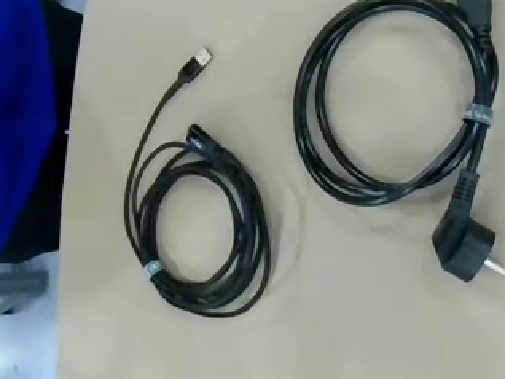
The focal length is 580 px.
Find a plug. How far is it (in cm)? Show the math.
Position in the image: (462, 244)
Opposite edges: (431, 239), (480, 224)
Apparent span = sqrt((480 - 431)^2 + (239 - 224)^2) = 51 px
Actual span ≈ 3.2 cm
Depth = focal length * actual span / apparent span = 580 * 3.2 / 51 = 36.4 cm
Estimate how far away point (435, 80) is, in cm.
37.7
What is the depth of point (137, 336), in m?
0.521
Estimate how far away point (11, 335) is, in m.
2.043
